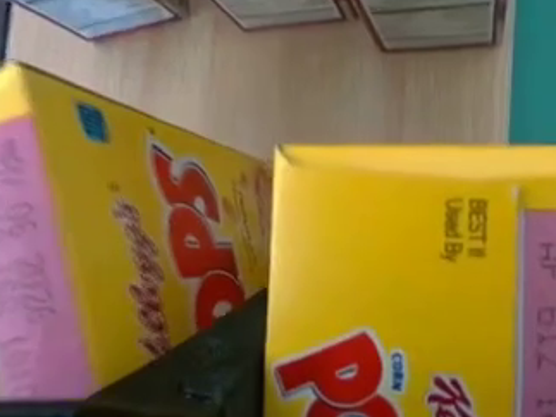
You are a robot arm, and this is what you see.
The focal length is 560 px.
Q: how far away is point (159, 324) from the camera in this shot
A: 10.0 centimetres
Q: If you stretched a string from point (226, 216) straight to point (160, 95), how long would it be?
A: 9.3 centimetres
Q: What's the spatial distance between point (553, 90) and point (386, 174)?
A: 17.4 centimetres
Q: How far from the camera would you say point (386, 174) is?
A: 6.8 centimetres
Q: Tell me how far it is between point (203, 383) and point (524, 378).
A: 3.8 centimetres
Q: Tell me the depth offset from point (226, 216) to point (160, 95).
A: 7.6 centimetres
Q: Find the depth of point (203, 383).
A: 6.5 centimetres
